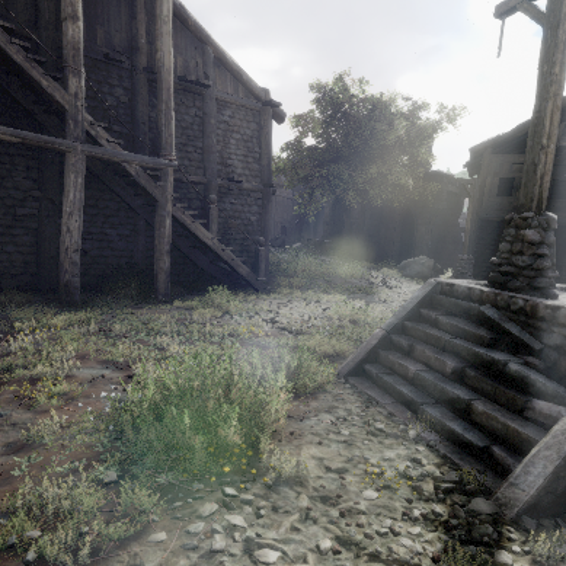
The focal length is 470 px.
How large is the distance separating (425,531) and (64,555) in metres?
2.57

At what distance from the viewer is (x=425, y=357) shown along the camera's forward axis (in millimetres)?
6380

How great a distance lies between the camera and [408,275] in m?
22.7

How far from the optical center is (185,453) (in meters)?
4.48

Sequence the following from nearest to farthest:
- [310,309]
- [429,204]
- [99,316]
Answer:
[99,316], [310,309], [429,204]

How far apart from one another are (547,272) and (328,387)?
372 centimetres

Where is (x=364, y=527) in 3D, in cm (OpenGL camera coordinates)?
(64, -191, -352)

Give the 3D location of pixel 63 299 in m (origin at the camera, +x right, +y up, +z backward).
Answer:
(-5.24, -0.42, -11.58)

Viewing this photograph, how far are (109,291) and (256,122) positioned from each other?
27.5ft

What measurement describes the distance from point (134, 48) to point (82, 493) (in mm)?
13835

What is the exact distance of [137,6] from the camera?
46.5 ft

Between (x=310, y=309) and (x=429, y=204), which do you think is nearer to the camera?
(x=310, y=309)

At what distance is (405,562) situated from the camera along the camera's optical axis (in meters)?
3.14

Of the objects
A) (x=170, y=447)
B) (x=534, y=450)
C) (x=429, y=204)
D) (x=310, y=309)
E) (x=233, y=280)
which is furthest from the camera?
(x=429, y=204)

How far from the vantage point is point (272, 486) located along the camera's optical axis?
159 inches

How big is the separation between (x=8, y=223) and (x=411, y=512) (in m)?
12.6

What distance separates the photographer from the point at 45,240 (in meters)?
13.1

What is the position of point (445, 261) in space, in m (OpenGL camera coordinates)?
(12.24, 1.56, -34.07)

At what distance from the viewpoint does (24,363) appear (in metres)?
7.18

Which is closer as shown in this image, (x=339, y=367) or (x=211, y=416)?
(x=211, y=416)

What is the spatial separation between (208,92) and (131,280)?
6942 millimetres

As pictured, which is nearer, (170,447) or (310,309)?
(170,447)

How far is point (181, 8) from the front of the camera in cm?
1497
